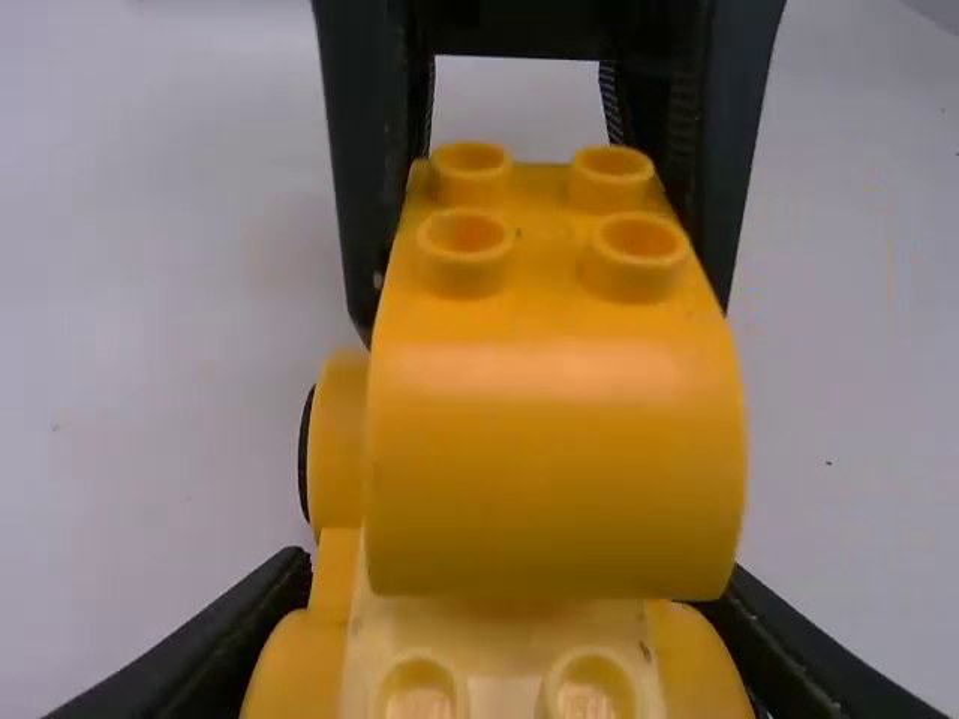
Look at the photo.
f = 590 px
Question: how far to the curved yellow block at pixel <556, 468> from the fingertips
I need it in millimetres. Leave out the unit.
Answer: 51

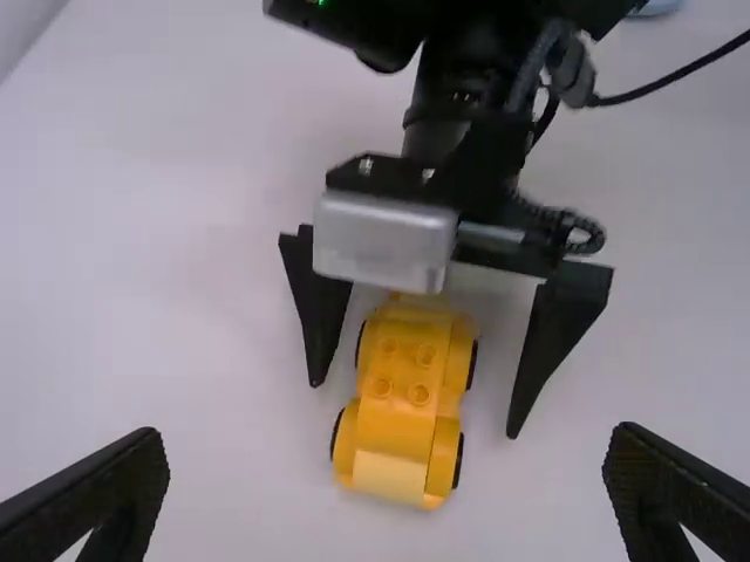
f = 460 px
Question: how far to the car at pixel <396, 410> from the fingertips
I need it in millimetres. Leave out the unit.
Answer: 107

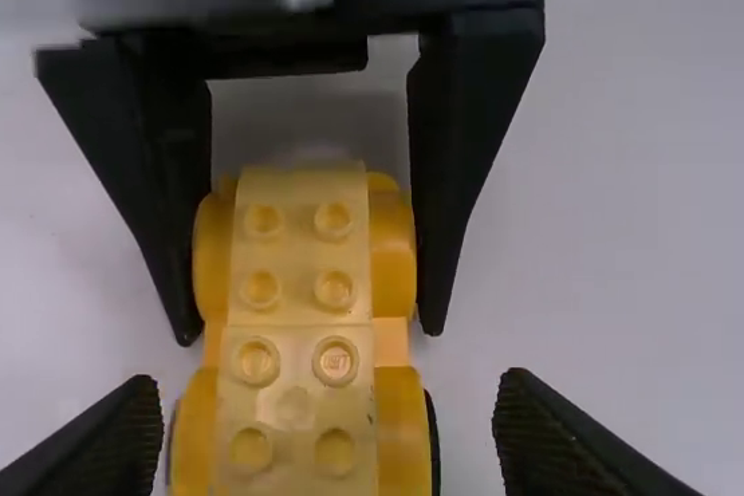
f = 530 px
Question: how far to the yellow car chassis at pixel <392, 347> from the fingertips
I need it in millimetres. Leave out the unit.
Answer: 31

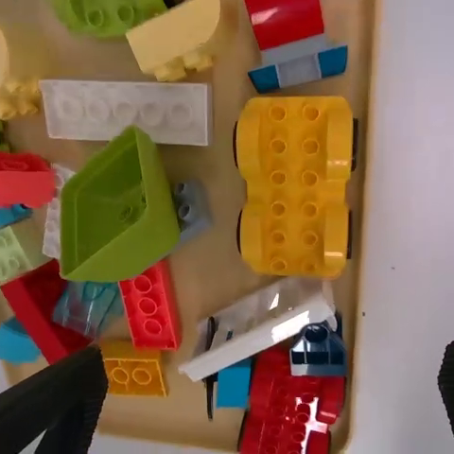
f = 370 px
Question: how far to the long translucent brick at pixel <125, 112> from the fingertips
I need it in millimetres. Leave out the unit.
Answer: 167

